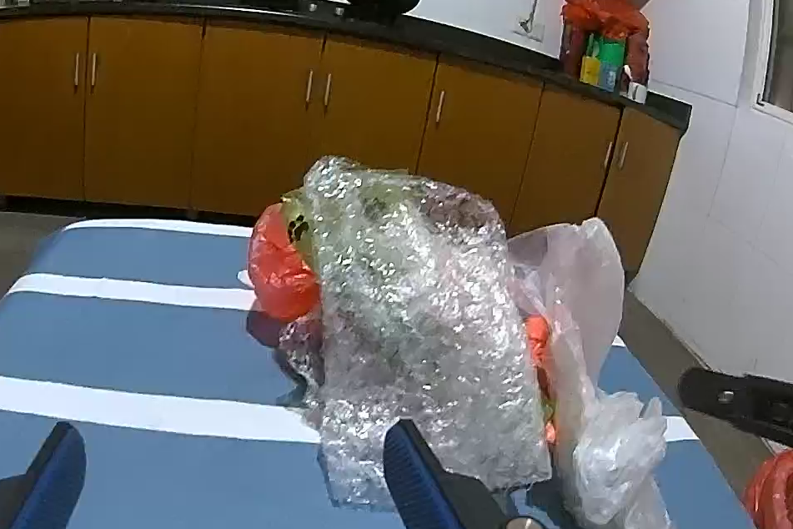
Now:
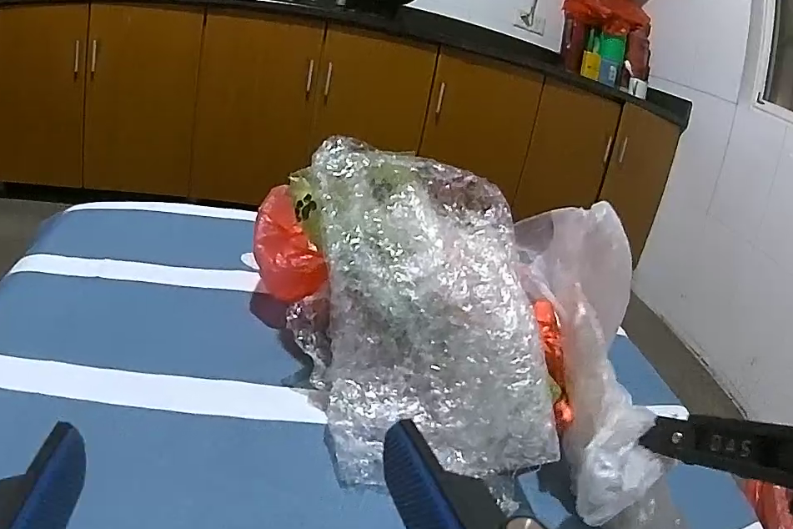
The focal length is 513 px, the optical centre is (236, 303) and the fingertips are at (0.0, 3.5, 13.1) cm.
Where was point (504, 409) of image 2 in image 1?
[496, 428]
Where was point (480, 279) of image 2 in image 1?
[472, 299]
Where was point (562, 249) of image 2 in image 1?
[555, 264]
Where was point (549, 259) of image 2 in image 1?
[543, 275]
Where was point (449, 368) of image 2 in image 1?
[441, 387]
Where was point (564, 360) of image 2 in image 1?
[558, 377]
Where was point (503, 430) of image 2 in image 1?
[494, 448]
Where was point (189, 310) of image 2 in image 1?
[185, 330]
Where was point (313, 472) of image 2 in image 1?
[306, 492]
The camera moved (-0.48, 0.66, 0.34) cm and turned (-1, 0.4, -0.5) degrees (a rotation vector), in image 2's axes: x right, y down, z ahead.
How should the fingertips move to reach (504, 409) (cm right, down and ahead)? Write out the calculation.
Same point in image 1: (496, 428)
Lens distortion: large, but it mostly cancels out here
Without the rotation = (496, 428) rotated by (1, -0.4, 0.5) degrees = (489, 420)
Shift in x = 489 − 504 = -15 px
Pixels from centre = 489 − 236 = 253 px
Depth = (focal length × move right − pixels from centre × move ahead) / shift = (513 × (-0.48) − 253 × 0.34) / (-15) = (-246.24 − 86.02) / (-15) = -332.26 / (-15) = 22.2 cm
Right of the camera ≈ 13.1 cm
Down from the camera ≈ 5.1 cm
Offset = (right, down, depth) − fingertips = (13.1, 5.1, 22.2) − (0.0, 3.5, 13.1) = (13.1, 1.6, 9.1) cm
Between the fingers? no
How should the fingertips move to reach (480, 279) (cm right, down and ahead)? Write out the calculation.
Same point in image 1: (472, 299)
Lens distortion: too large to triangulate
Estimated depth ≈ 24.1 cm
Right of the camera ≈ 12.5 cm
Down from the camera ≈ -1.2 cm
Offset = (right, down, depth) − fingertips = (12.5, -1.2, 24.1) − (0.0, 3.5, 13.1) = (12.5, -4.7, 11.0) cm
Between the fingers? no
